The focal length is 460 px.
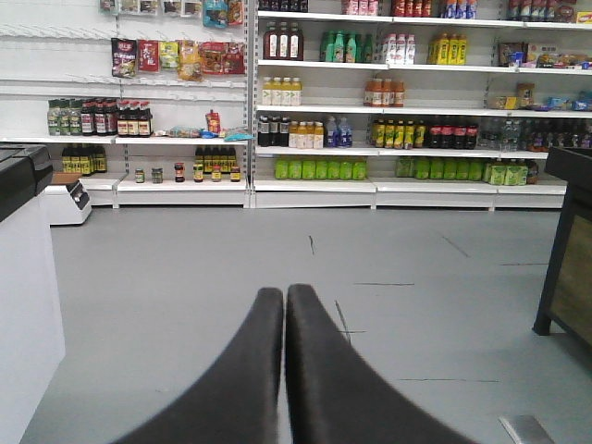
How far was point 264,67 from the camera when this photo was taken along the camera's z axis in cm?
329.6

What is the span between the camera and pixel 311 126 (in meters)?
3.203

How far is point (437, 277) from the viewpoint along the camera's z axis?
2.296 metres

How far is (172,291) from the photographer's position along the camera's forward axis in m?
2.053

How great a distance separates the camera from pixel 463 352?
170.5 centimetres

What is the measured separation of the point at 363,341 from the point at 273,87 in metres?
1.904

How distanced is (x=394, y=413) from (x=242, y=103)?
3.432 meters

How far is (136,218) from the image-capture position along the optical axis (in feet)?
9.678

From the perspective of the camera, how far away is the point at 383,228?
292.4cm

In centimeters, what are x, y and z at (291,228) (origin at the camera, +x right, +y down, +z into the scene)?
(3.4, 16.1, 287.9)

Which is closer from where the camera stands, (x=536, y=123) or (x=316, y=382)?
(x=316, y=382)

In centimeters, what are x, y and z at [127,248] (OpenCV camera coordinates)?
(-86.0, 24.8, 248.5)

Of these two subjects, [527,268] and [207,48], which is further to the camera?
[207,48]

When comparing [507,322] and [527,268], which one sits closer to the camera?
[507,322]

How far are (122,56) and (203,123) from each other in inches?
27.68

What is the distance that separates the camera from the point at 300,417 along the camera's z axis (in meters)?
0.083

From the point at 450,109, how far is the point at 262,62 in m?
1.362
